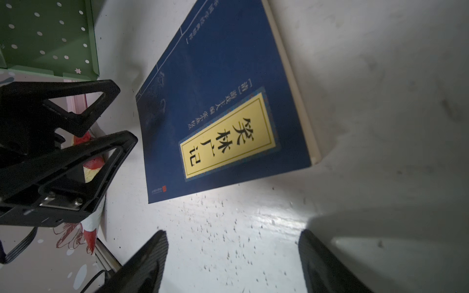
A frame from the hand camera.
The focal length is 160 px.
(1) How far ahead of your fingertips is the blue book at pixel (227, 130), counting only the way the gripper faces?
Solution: 1.7 inches
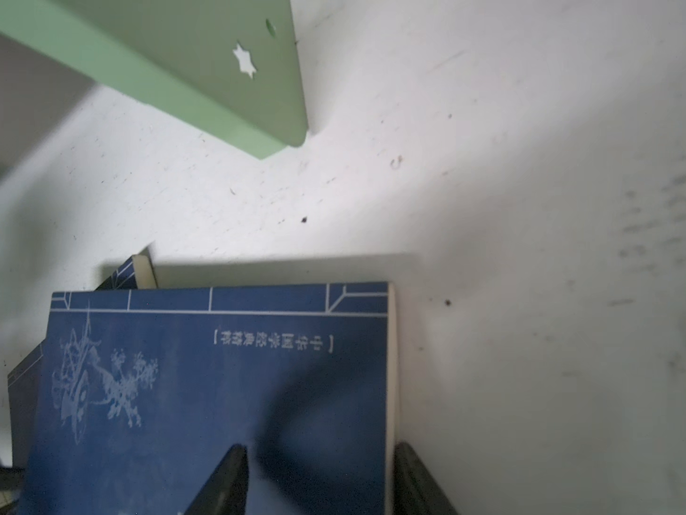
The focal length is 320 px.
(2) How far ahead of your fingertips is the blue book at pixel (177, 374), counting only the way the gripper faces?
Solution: 1.2 inches
